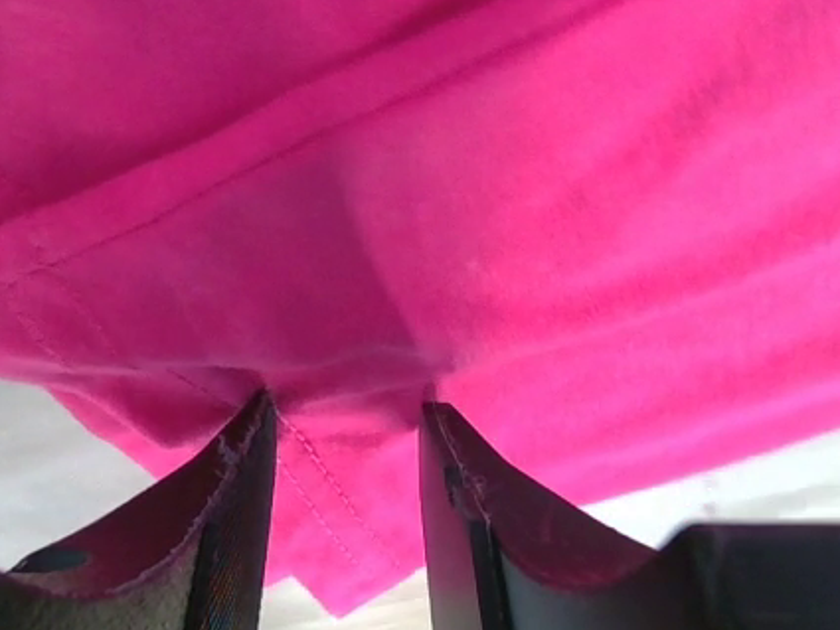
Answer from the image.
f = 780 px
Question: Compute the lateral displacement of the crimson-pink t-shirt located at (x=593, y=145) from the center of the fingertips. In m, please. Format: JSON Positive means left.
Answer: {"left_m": -0.04}

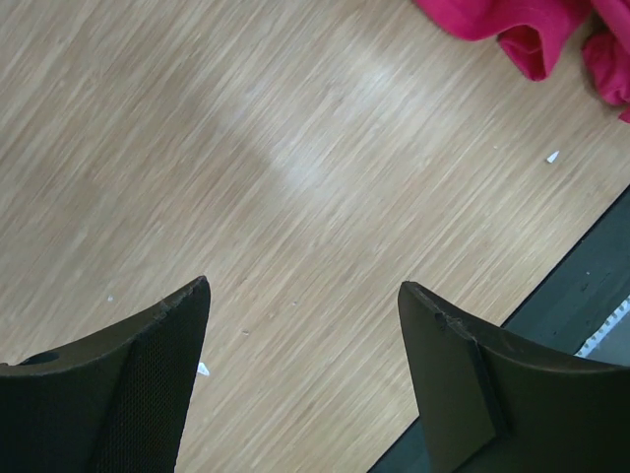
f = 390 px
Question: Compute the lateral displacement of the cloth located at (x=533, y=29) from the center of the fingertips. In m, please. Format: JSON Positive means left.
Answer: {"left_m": -0.16}

